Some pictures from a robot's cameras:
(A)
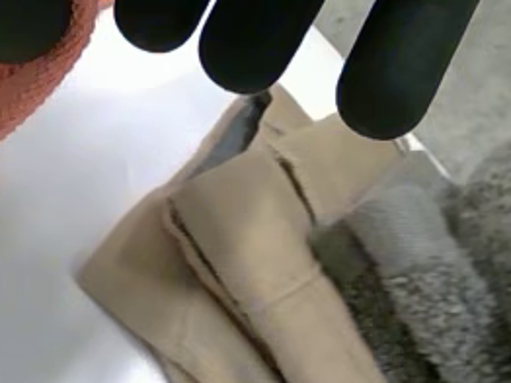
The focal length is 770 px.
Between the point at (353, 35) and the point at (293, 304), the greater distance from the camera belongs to the point at (353, 35).
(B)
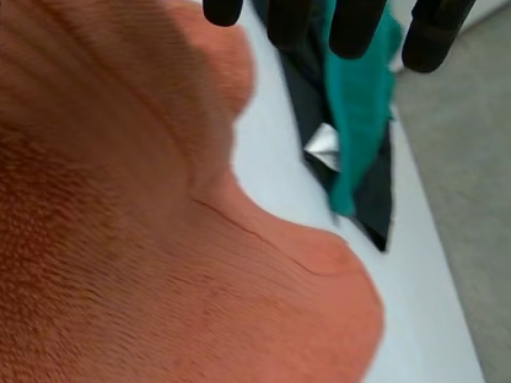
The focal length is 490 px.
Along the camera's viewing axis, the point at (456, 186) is 74 cm out.
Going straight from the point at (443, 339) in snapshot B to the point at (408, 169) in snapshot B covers 30 cm.
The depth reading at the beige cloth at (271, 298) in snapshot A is 20 cm.
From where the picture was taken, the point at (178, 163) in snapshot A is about 31 cm away.
